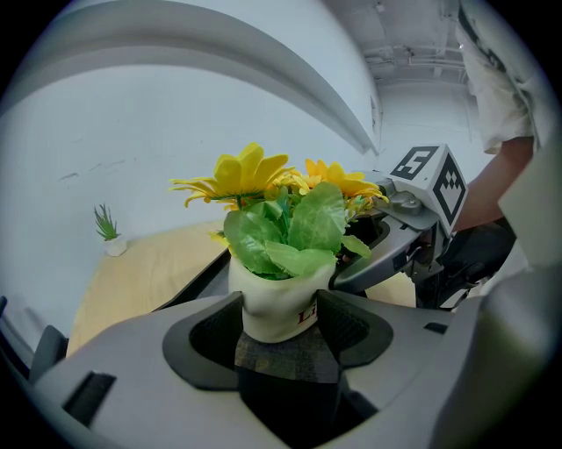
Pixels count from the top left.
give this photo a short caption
gripper holding a potted flower
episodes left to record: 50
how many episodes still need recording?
there are 50 episodes left to record.
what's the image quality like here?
it's a fisheye view with dark corners, and it looks a bit soft and blurry in places.
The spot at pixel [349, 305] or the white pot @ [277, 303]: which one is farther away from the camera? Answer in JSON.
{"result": "white pot @ [277, 303]"}
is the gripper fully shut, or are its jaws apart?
the jaws are apart, gripping something between them.
